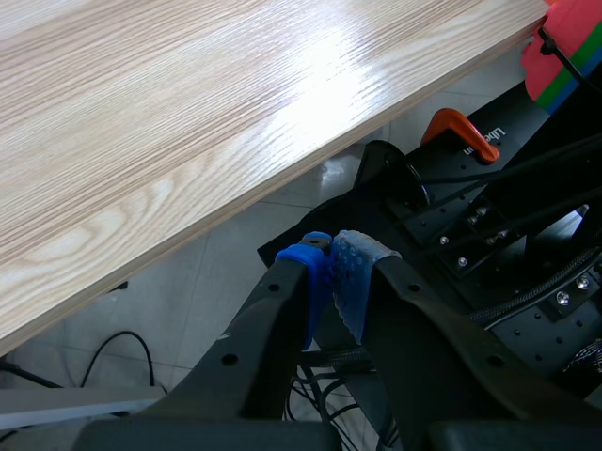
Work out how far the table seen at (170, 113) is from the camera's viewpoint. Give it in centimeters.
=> 23.1 cm
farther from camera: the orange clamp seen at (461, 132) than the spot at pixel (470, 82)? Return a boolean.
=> False
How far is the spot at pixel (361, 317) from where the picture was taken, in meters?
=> 0.105 m
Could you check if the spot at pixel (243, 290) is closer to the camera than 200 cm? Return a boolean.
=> True
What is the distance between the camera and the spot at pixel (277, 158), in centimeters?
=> 21.7 cm
